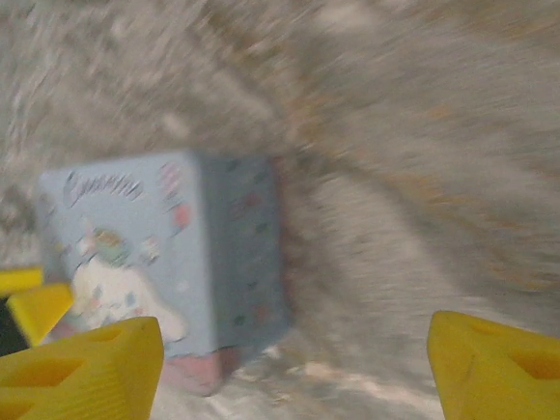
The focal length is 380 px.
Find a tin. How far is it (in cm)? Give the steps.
Position in the image: (164, 247)
Opposite edges: (151, 153), (176, 387)
Span in pixels = sqrt((176 - 151)^2 + (387 - 153)^2) = 235 px
Actual span: about 12.9 cm
Depth = focal length * actual span / span in pixels = 380 * 12.9 / 235 = 20.9 cm
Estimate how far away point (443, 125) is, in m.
0.192
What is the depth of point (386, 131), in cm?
20.8
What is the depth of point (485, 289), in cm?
18.7
